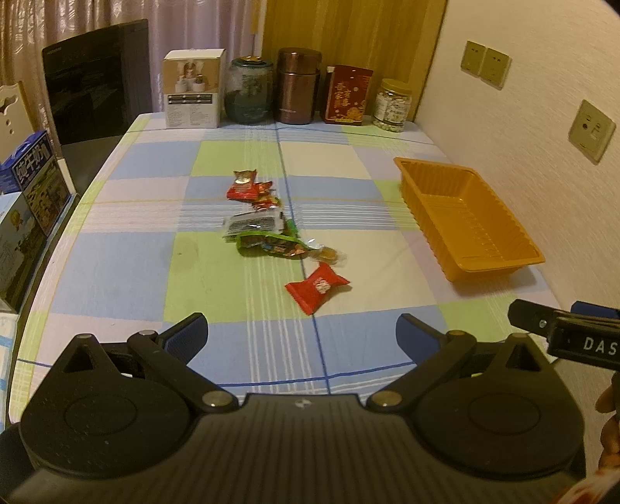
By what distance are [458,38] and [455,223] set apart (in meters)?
0.544

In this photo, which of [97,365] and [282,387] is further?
[282,387]

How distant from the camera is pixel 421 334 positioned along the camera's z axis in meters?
0.108

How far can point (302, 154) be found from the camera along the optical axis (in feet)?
1.940

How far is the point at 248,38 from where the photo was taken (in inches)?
47.00

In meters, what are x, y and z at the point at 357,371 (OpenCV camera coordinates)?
(0.060, 0.136, 0.287)

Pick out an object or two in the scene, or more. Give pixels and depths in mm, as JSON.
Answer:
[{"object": "green packet", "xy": [267, 246], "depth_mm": 377}, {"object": "dark monitor", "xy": [97, 78], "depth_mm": 599}, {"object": "brown canister", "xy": [298, 91], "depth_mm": 639}, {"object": "white box", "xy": [192, 89], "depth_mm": 557}, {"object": "nut jar", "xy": [392, 106], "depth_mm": 696}, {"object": "red candy packet", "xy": [316, 286], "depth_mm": 335}]

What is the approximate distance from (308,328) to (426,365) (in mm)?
255

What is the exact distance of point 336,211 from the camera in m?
0.471

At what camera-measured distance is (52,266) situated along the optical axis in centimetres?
31.1

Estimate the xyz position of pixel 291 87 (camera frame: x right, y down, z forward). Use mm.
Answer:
(-25, -383, 631)

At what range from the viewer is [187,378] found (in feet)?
0.219

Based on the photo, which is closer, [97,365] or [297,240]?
[97,365]

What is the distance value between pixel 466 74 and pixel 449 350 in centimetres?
78.4

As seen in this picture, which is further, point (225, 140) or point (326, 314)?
point (225, 140)

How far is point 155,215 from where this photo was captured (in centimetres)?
41.2

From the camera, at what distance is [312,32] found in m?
0.605

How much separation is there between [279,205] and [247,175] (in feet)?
0.243
